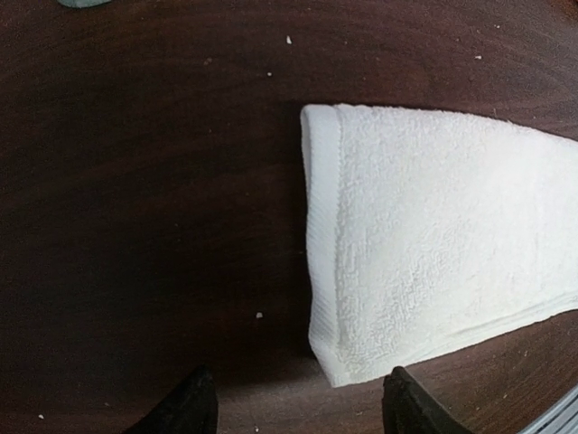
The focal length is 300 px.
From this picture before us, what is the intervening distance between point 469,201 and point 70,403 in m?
0.231

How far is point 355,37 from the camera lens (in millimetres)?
132

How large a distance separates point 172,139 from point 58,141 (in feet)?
0.190

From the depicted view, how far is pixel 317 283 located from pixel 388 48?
123 millimetres

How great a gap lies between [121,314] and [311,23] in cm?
16.1

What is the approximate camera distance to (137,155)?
0.374 feet

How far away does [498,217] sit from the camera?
0.144m

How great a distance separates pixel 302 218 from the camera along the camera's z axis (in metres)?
0.128

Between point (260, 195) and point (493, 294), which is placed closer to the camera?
point (260, 195)

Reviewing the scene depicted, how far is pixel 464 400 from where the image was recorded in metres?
0.148

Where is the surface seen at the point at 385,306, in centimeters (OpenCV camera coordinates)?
(3.9, 3.6, 12.7)

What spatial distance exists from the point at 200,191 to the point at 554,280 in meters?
0.228

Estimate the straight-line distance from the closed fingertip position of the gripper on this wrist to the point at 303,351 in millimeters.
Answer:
35

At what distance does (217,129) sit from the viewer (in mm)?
120

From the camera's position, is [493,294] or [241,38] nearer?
[241,38]

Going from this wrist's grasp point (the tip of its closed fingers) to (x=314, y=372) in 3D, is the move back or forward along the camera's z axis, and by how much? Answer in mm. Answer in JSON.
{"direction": "forward", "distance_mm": 36}

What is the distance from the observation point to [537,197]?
0.152m

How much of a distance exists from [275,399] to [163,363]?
2.13 inches

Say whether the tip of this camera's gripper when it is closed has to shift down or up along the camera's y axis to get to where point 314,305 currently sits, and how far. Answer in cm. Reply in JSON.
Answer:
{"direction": "up", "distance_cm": 2.1}

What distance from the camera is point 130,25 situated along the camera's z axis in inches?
4.36

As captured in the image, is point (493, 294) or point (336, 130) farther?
point (493, 294)

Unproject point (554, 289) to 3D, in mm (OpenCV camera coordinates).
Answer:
(181, 45, 158)

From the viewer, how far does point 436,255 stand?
136 mm

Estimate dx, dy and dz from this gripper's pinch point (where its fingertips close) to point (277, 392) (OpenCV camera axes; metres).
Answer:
(-0.010, 0.024, 0.033)

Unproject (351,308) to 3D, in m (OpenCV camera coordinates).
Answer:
(0.023, 0.034, 0.122)
